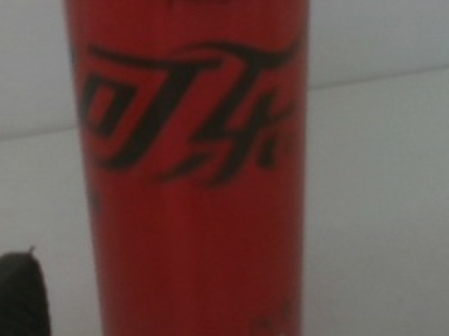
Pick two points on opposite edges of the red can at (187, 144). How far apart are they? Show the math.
Physical size ≈ 5.5 cm
Endpoints: (82, 144), (303, 144)
Size in pixels = 303 - 82 = 221 px
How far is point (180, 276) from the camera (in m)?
0.197
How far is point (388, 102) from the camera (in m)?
0.402
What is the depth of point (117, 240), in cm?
19.8
